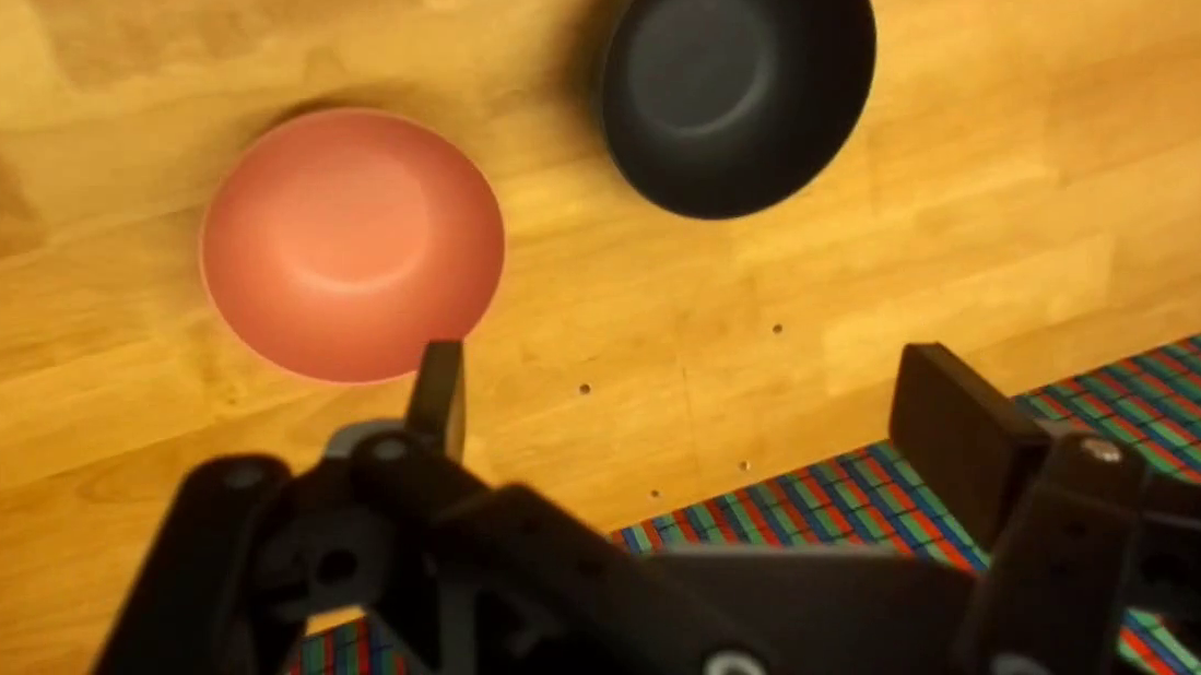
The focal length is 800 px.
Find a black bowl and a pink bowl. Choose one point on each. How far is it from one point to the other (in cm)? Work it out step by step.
Black bowl: pixel (741, 48), depth ≈ 51.6 cm
Pink bowl: pixel (353, 239), depth ≈ 51.2 cm
Gap in the image plane ≈ 27.8 cm
Depth gap = 51.6 - 51.2 = 0.4 cm
Total distance = √(gap in the image plane² + depth gap²) = √(27.8² + 0.4²) = 27.8 cm
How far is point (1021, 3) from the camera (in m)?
0.553
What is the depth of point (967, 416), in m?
0.134
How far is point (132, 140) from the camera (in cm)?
46.1
